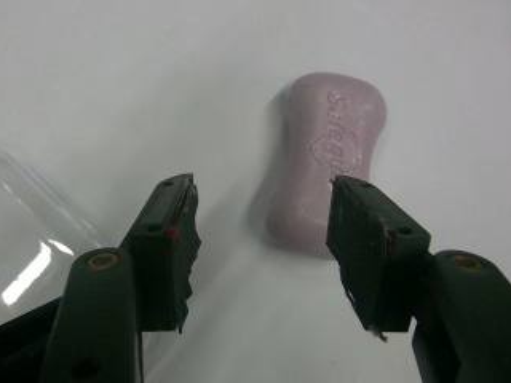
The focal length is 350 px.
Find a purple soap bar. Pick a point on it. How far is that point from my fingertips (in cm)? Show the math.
Where the fingertips would meet: at (261, 214), depth ≈ 11.4 cm
Purple soap bar: at (336, 102), depth ≈ 16.3 cm
Ahead = object depth − fingertip depth = 16.3 − 11.4 = 4.9 cm
Right of the fingertips ≈ 4.0 cm
Down from the fingertips ≈ -4.9 cm
Distance = √(ahead² + right² + down²) = √(4.9² + 4.0² + (-4.9)²) = 8.0 cm
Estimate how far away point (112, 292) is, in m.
0.06
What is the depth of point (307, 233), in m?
0.15
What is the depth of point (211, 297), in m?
0.17
